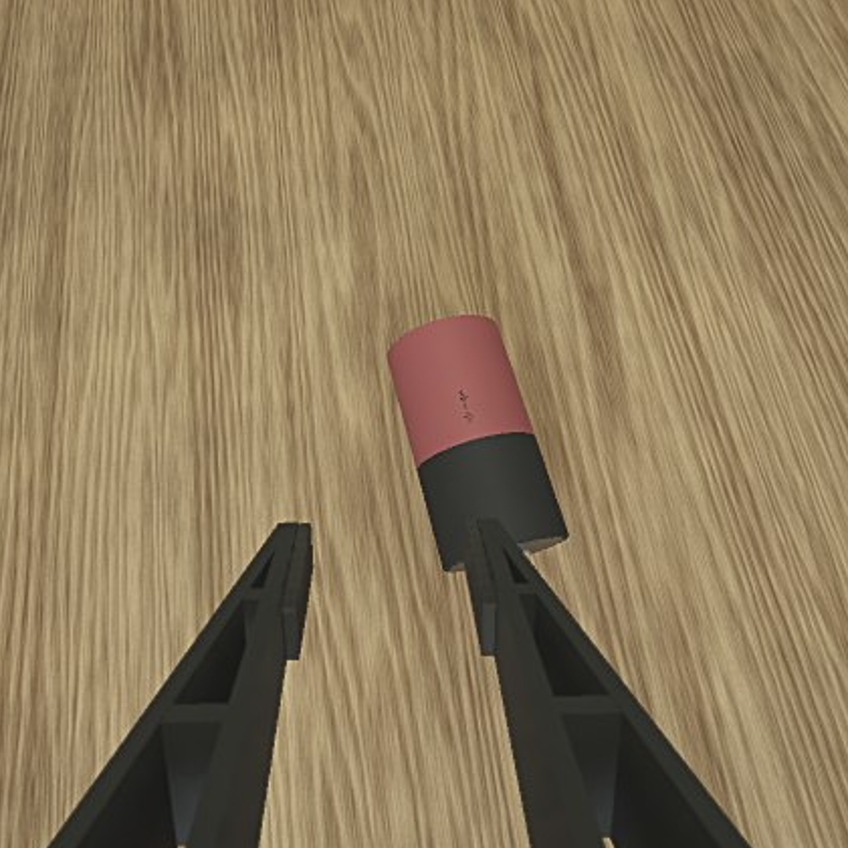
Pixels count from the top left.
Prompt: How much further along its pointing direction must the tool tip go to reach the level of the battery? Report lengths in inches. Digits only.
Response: 2.2

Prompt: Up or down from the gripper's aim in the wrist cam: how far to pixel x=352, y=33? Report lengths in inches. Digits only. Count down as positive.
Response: -4.0

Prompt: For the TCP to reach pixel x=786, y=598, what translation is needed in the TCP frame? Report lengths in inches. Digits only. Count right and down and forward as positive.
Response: [4.1, 2.0, 2.1]

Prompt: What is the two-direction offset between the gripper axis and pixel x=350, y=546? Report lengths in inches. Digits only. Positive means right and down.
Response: [-0.4, 1.7]

